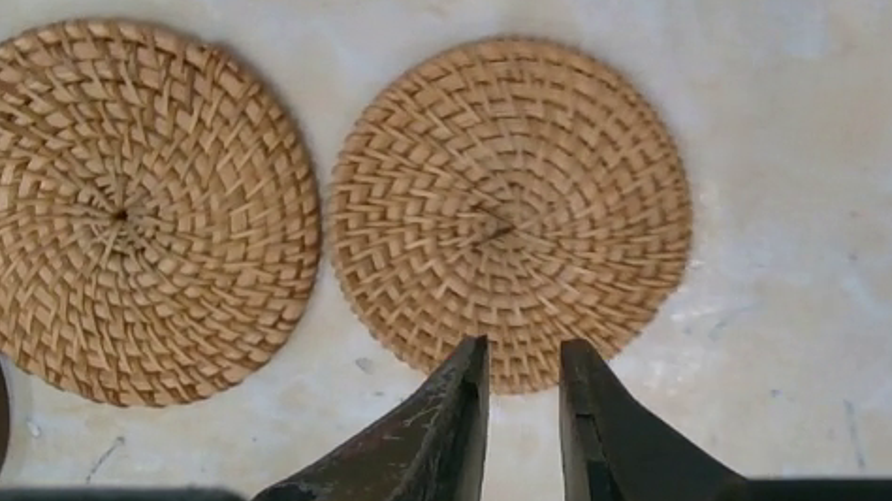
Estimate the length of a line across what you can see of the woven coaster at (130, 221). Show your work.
Actual size ≈ 10.6 cm
Opposite edges: (128, 23), (128, 404)
Size in pixels = 404 - 23 = 381 px
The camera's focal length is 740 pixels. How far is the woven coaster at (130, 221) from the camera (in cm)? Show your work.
Distance = focal length * actual size / size in pixels = 740 * 10.6 / 381 = 20.6 cm
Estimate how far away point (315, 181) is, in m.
0.20
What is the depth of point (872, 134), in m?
0.20
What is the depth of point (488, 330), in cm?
21.1
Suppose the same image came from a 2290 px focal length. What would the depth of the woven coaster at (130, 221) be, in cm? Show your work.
Distance = focal length * actual size / size in pixels = 2290 * 10.6 / 381 = 63.7 cm
